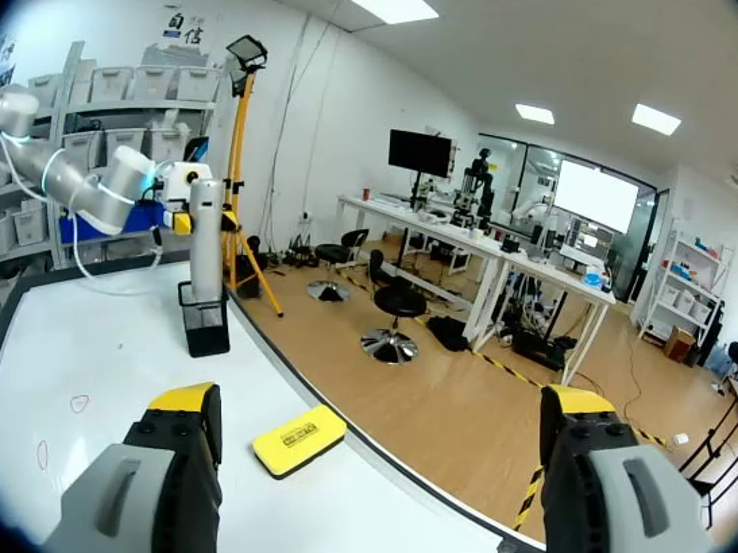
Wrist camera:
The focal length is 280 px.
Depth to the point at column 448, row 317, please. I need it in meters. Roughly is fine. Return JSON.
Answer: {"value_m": 2.1}
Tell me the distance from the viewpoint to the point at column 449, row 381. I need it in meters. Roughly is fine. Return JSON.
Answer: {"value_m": 1.6}
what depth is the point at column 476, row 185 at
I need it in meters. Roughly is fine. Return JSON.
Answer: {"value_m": 3.5}
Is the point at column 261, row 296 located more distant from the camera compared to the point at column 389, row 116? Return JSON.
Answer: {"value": false}
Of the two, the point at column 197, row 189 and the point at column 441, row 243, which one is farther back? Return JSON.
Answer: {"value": "point at column 441, row 243"}
